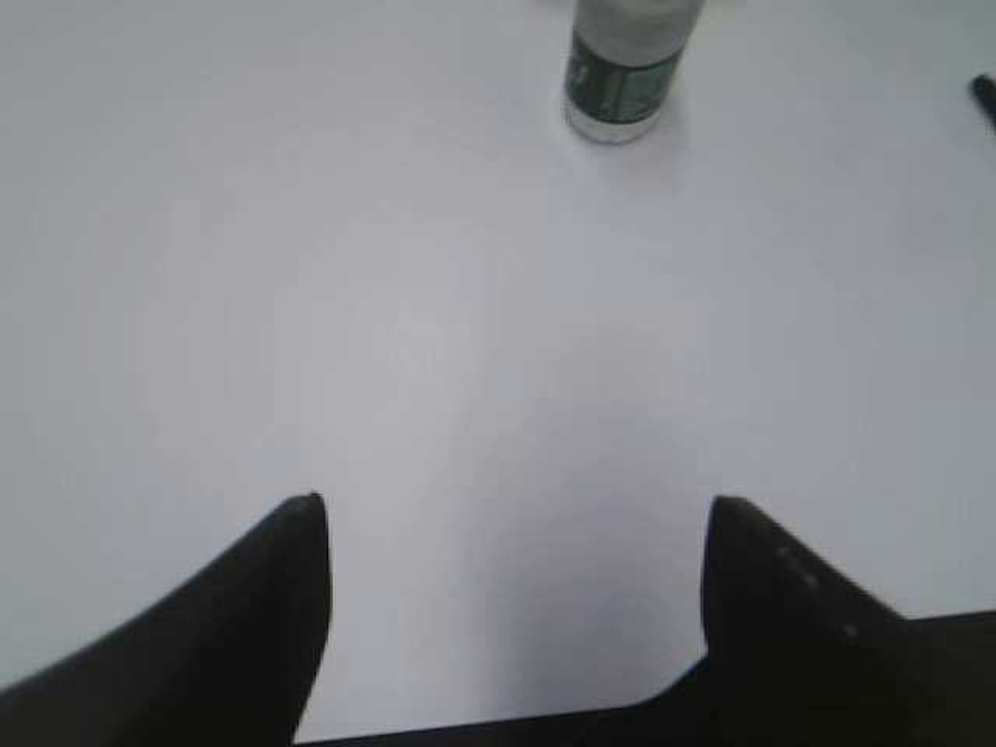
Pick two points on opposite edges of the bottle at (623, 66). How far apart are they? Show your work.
True span ≈ 5.2 cm
Edge pixels: (570, 59), (673, 74)
Span in pixels = √((673 - 570)² + (74 - 59)²) = 104 px
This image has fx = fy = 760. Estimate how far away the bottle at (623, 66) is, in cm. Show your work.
Distance = focal length · true span / span in pixels = 760 · 5.2 / 104 = 38.0 cm
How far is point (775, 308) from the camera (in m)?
0.418
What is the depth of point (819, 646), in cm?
8.0
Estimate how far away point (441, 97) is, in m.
0.452
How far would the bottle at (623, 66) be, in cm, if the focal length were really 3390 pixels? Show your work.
Distance = focal length · true span / span in pixels = 3390 · 5.2 / 104 = 169.5 cm
